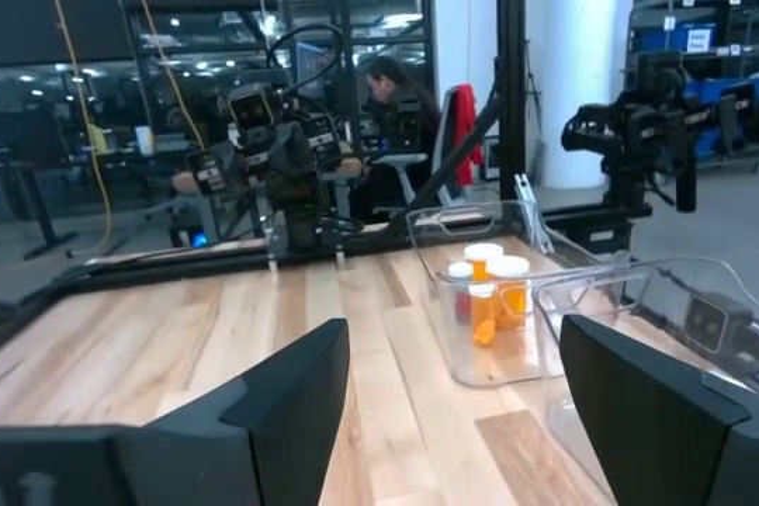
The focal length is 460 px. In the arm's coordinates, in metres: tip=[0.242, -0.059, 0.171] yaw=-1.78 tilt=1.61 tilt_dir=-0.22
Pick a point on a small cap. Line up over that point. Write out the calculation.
Small cap: pixel (460, 269)
Going straight down, the gripper lands: below the image
Gap right in the image: about 0.038 m
Gap up in the image: about 0.376 m
Image right, in the arm's axes = (cos(yaw), sin(yaw)) = (cos(-1.78), sin(-1.78)) = (-0.208, -0.978)
Image up, in the arm's axes = (-sin(yaw), cos(yaw)) = (0.978, -0.208)
Move = gap right * image right + gap up * image up = 0.038 * (-0.208, -0.978) + 0.376 * (0.978, -0.208) = (0.360, -0.115) m
New position = tip + move = (0.242, -0.059) + (0.360, -0.115) = (0.602, -0.174) m
Length of the move = sqrt(0.360^2 + (-0.115)^2) = 0.378 m
Lined up before the move (within 0.02 m)? 0.378 >= 0.02, so no
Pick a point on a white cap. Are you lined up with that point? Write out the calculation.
White cap: pixel (508, 266)
Going straight down, the gripper lands: below the image
Gap right in the image: about 0.086 m
Gap up in the image: about 0.356 m
Image right, in the arm's axes = (cos(yaw), sin(yaw)) = (cos(-1.78), sin(-1.78)) = (-0.208, -0.978)
Image up, in the arm's axes = (-sin(yaw), cos(yaw)) = (0.978, -0.208)
Move = gap right * image right + gap up * image up = 0.086 * (-0.208, -0.978) + 0.356 * (0.978, -0.208) = (0.330, -0.158) m
New position = tip + move = (0.242, -0.059) + (0.330, -0.158) = (0.572, -0.217) m
Length of the move = sqrt(0.330^2 + (-0.158)^2) = 0.366 m
Lined up (within 0.02 m)? 0.366 >= 0.02, so no
